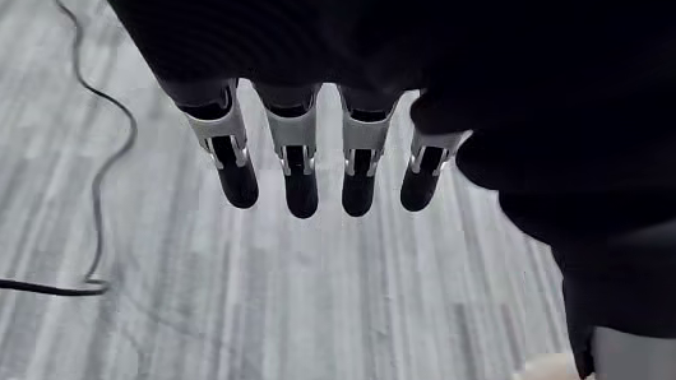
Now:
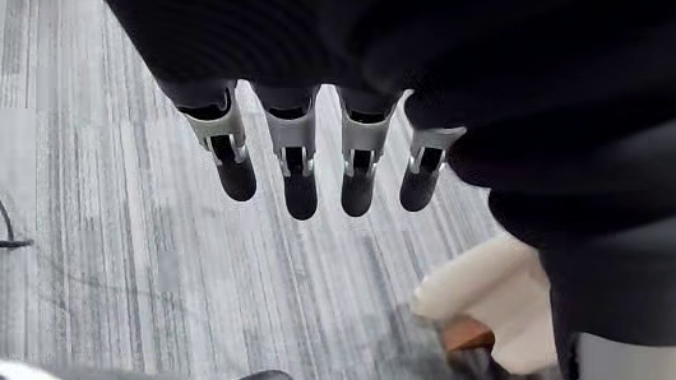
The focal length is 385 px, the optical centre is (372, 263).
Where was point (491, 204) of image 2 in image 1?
on the gripper
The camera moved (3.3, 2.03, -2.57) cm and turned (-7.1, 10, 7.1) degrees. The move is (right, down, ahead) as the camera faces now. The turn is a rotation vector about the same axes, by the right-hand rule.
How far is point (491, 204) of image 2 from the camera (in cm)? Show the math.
Match in image 1: it moves with the camera, so can't triangulate
Estimated depth ≈ 7.2 cm
